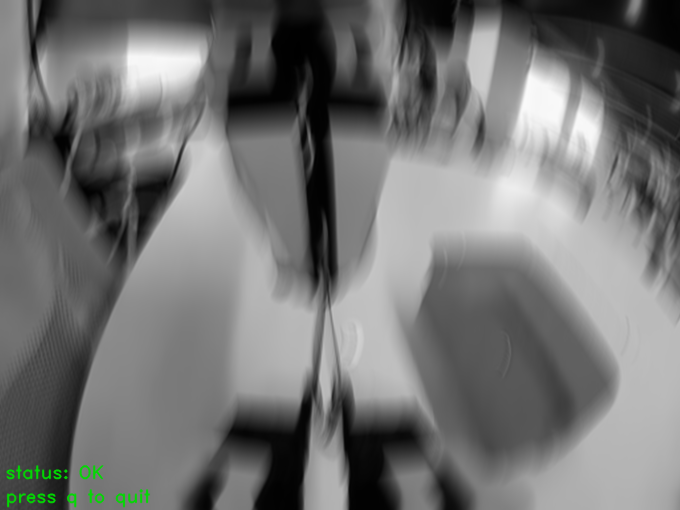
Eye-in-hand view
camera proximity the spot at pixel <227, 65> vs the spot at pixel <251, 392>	the spot at pixel <227, 65>
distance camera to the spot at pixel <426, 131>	1.981 m
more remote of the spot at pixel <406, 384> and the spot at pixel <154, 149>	the spot at pixel <154, 149>
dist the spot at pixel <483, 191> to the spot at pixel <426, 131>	1.732 m
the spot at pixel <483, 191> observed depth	0.514 m
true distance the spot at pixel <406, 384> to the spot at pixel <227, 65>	0.200 m
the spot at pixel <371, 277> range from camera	0.254 m
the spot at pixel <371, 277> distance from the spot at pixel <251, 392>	0.147 m
